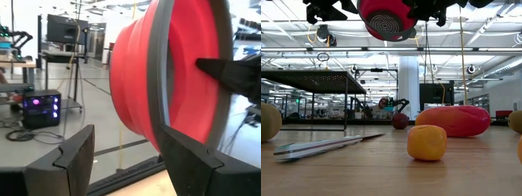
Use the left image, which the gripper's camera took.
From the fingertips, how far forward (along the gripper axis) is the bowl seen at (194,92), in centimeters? Around 13.6 centimeters forward.
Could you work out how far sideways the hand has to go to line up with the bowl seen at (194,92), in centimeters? For the bowl seen at (194,92): 10.7 centimeters right.
